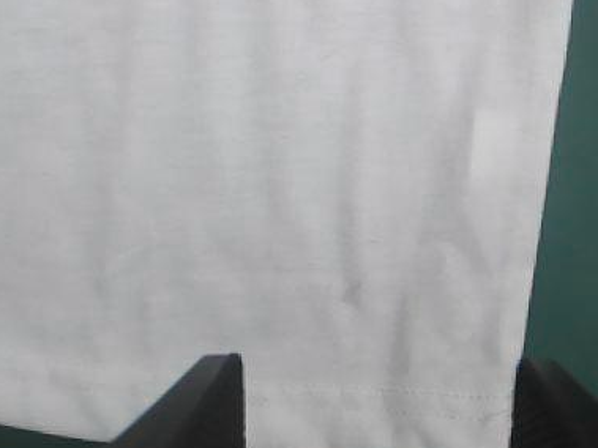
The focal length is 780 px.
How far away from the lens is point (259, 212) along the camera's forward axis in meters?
0.235

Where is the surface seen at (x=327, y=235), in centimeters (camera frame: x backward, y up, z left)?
(-23.4, -0.4, -0.9)

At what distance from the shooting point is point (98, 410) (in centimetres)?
24.4

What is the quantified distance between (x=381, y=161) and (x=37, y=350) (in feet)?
0.386

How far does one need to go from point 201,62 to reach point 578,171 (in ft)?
0.383

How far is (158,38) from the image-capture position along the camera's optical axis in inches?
9.23

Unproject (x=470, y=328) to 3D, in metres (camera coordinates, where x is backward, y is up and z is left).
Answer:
(-0.230, -0.031, -0.051)

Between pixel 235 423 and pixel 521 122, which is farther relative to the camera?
pixel 521 122

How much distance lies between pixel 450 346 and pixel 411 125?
67 millimetres

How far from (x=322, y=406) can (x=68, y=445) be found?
3.05 inches

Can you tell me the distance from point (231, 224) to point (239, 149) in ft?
0.075

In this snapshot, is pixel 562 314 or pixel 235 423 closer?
pixel 235 423

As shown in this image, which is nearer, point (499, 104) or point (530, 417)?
point (530, 417)

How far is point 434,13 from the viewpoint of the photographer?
225mm

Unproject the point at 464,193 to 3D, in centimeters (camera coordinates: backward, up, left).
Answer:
(-22.9, 0.9, -4.9)

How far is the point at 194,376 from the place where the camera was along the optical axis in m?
0.111

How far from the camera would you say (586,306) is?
0.228 metres

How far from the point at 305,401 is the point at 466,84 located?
0.106 m

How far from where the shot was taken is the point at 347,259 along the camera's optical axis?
0.233m

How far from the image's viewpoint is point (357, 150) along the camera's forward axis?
23.2 cm

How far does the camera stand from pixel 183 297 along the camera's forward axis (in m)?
0.239
